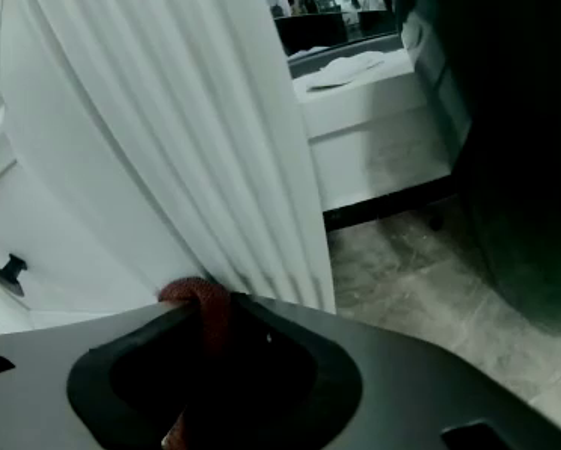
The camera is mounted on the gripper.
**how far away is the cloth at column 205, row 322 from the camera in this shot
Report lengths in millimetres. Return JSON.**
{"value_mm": 101}

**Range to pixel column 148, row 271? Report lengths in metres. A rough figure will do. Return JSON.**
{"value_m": 0.10}

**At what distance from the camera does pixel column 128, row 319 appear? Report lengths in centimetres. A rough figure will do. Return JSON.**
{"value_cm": 7}

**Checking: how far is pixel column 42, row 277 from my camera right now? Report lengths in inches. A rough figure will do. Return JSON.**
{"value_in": 4}

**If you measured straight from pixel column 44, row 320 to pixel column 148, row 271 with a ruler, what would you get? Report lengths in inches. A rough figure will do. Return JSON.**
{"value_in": 7}

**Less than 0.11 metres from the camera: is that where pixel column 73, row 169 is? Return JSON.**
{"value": true}

